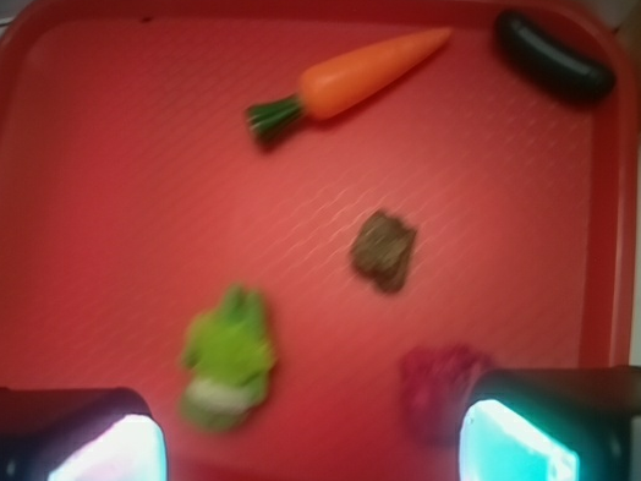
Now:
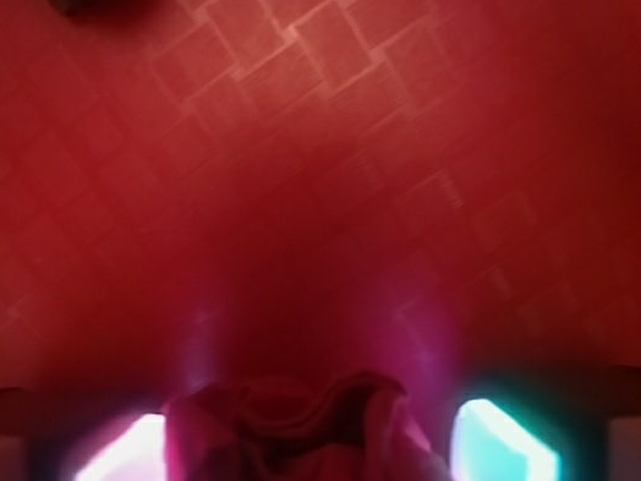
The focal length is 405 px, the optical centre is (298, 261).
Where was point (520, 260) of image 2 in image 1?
[506, 348]
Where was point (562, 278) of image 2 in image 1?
[521, 353]
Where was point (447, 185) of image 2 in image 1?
[480, 328]
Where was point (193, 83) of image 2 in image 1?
[410, 307]
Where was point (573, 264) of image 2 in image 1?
[523, 348]
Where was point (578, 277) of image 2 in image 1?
[526, 352]
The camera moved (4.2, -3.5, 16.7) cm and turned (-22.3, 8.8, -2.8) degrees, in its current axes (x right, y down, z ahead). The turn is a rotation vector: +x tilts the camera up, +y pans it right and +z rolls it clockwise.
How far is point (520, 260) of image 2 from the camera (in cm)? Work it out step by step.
Same point in image 1: (506, 348)
Lens distortion: small
With the camera's turn undone = (506, 348) rotated by (22.3, -8.8, 2.8) degrees = (430, 196)
Parallax in x = 430 - 520 = -90 px
Pixels from centre = 430 - 298 = 132 px
Depth = (focal length * move right - pixels from centre * move ahead) / parallax = (405 * 4.2 - 132 * 16.7) / (-90) = (1701 - 2204.4) / (-90) = -503.4 / (-90) = 5.6 cm
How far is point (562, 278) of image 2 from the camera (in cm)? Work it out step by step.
Same point in image 1: (521, 353)
Lens distortion: too large to triangulate
Depth ≈ 6.2 cm
